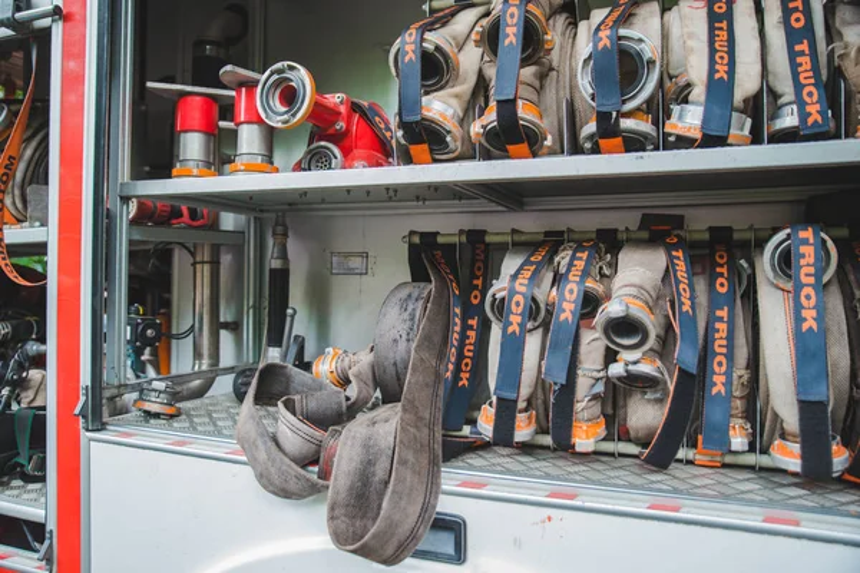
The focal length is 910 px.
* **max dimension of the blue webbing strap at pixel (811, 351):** 0.4 meters.
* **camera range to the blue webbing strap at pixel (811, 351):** 1.5 meters.
